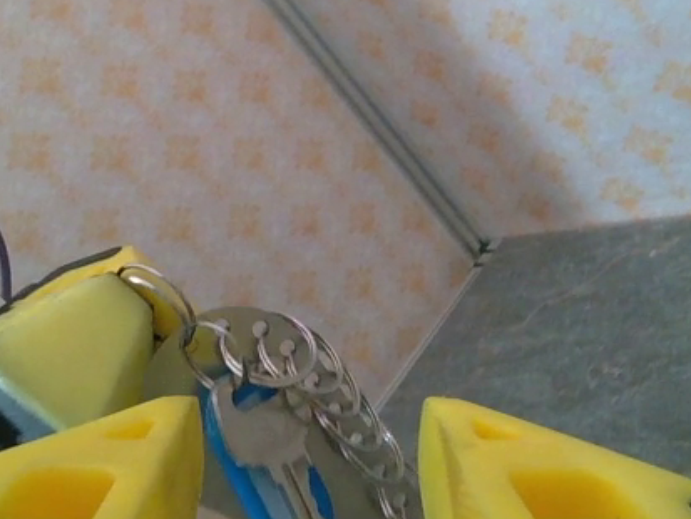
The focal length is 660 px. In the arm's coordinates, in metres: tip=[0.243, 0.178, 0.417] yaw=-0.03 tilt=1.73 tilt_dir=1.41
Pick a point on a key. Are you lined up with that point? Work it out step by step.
Key: at (265, 436)
Going straight down, the gripper lands: below the picture
Gap right in the picture ≈ -0.030 m
Gap up in the picture ≈ 0.047 m
Picture right, in the arm's axes = (cos(yaw), sin(yaw)) = (cos(-0.03), sin(-0.03)) = (1.000, -0.030)
Picture up, in the arm's axes = (-sin(yaw), cos(yaw)) = (0.030, 1.000)
Move = gap right · picture right + gap up · picture up = -0.030 · (1.000, -0.030) + 0.047 · (0.030, 1.000) = (-0.029, 0.048) m
New position = tip + move = (0.243, 0.178) + (-0.029, 0.048) = (0.214, 0.226) m
Distance to move = √((-0.029)² + 0.048²) = 0.056 m
Lined up (within 0.02 m)? 0.056 ≥ 0.02, so no
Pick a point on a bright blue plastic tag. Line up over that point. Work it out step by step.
Bright blue plastic tag: at (261, 496)
Going straight down, the gripper lands: below the picture
Gap right in the picture ≈ -0.039 m
Gap up in the picture ≈ 0.043 m
Picture right, in the arm's axes = (cos(yaw), sin(yaw)) = (cos(-0.03), sin(-0.03)) = (1.000, -0.030)
Picture up, in the arm's axes = (-sin(yaw), cos(yaw)) = (0.030, 1.000)
Move = gap right · picture right + gap up · picture up = -0.039 · (1.000, -0.030) + 0.043 · (0.030, 1.000) = (-0.038, 0.044) m
New position = tip + move = (0.243, 0.178) + (-0.038, 0.044) = (0.205, 0.222) m
Distance to move = √((-0.038)² + 0.044²) = 0.058 m
Lined up before the move (within 0.02 m)? 0.058 ≥ 0.02, so no
